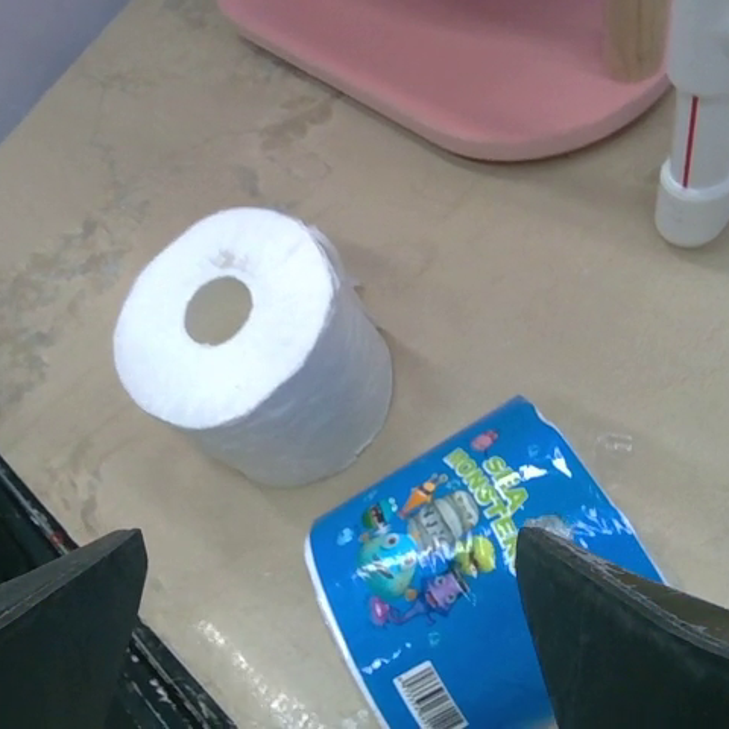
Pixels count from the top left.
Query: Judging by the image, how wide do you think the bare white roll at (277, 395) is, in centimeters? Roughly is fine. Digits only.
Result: 15
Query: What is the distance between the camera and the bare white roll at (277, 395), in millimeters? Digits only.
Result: 277
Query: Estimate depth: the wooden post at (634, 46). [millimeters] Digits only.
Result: 345
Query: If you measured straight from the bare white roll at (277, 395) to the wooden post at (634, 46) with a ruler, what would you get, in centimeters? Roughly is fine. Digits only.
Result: 27
